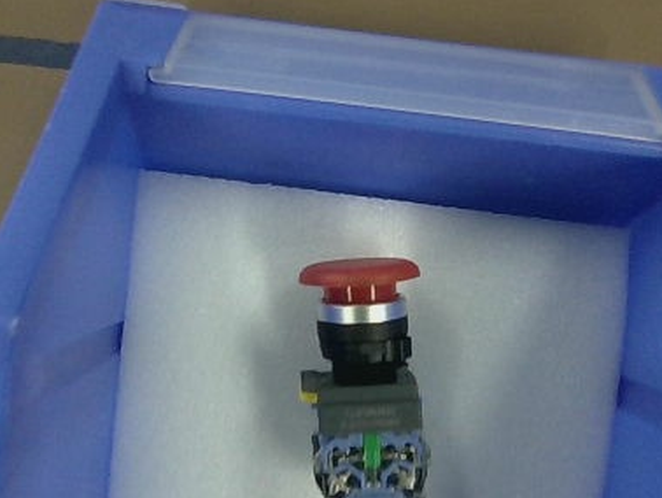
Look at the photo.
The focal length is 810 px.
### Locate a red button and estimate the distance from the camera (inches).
(363,393), 9.9 inches

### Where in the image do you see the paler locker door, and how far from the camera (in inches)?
No paler locker door in view, so I can't say.

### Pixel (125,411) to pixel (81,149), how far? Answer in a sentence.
The distance from pixel (125,411) to pixel (81,149) is 4.2 inches.

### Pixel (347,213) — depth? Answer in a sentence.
Pixel (347,213) is at a depth of 11.2 inches.

